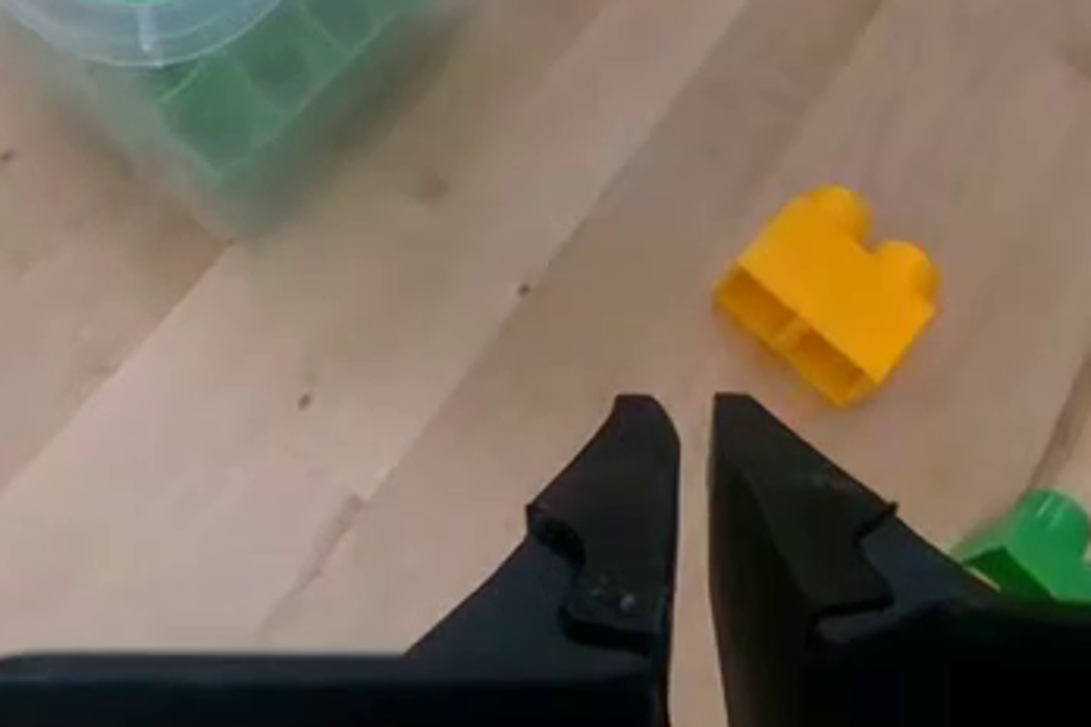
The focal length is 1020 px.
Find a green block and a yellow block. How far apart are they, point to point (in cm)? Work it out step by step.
Green block: pixel (1026, 549), depth ≈ 32.0 cm
Yellow block: pixel (832, 296), depth ≈ 34.7 cm
Difference across the image ≈ 9.7 cm
Depth difference = 34.7 - 32.0 = 2.7 cm
Straight-line distance = √(difference across the image² + depth difference²) = √(9.7² + 2.7²) = 10.1 cm
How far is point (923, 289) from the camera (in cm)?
35.4
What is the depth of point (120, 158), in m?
0.355
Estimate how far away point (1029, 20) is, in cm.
45.4
